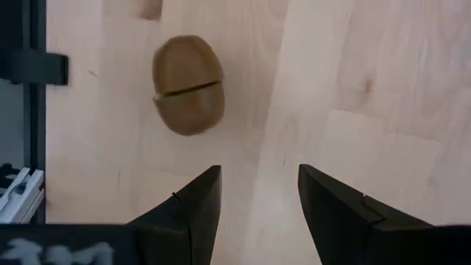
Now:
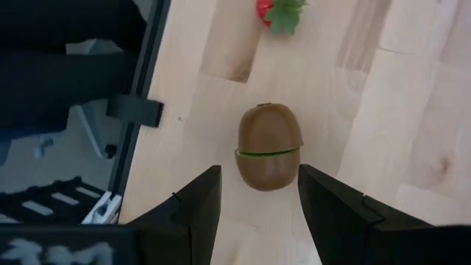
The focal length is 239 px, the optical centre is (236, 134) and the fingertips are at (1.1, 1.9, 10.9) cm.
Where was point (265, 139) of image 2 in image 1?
[179, 74]
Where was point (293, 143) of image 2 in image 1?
[210, 75]
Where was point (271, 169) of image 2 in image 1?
[194, 108]
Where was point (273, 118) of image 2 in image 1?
[185, 50]
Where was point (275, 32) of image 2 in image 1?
out of view
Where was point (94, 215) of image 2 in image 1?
[11, 195]
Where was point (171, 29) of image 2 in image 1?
out of view
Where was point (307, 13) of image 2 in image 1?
out of view
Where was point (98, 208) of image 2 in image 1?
[15, 187]
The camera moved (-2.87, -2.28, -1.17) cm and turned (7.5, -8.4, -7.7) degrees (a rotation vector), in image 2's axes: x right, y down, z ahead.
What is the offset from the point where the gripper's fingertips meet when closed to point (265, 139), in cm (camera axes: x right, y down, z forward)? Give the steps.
Match in image 1: (179, 74)
Lens distortion: small
Without the rotation = (179, 74) rotated by (-7.5, 8.4, 7.7) degrees = (222, 103)
Shift in x = 222 - 265 = -43 px
Pixels from centre = 222 - 236 = -14 px
Depth = (focal length × move right - pixels from centre × move ahead) / shift = (239 × (-2.87) - (-14) × (-1.17)) / (-43) = (-685.93 - 16.38) / (-43) = -702.31 / (-43) = 16.3 cm
Right of the camera = (x - centre x) × depth / focal length = (265 - 236) × 16.3 / 239 = 2.0 cm
Down from the camera = (y - centre y) × depth / focal length = (139 - 134) × 16.3 / 239 = 0.3 cm
From the fingertips = (right, down, depth) - fingertips = (2.0, 0.3, 16.3) - (1.1, 1.9, 10.9) = (0.9, -1.6, 5.4) cm
Between the fingers? no
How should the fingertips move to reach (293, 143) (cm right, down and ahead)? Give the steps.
Match in image 1: (210, 75)
Lens distortion: small
Without the rotation = (210, 75) rotated by (-7.5, 8.4, 7.7) degrees = (251, 107)
Shift in x = 251 - 293 = -42 px
Pixels from centre = 251 - 236 = 15 px
Depth = (focal length × move right - pixels from centre × move ahead) / shift = (239 × (-2.87) - 15 × (-1.17)) / (-42) = (-685.93 - (-17.55)) / (-42) = -668.38 / (-42) = 15.9 cm
Right of the camera = (x - centre x) × depth / focal length = (293 - 236) × 15.9 / 239 = 3.8 cm
Down from the camera = (y - centre y) × depth / focal length = (143 - 134) × 15.9 / 239 = 0.6 cm
From the fingertips = (right, down, depth) - fingertips = (3.8, 0.6, 15.9) - (1.1, 1.9, 10.9) = (2.7, -1.3, 5.0) cm
Between the fingers? no
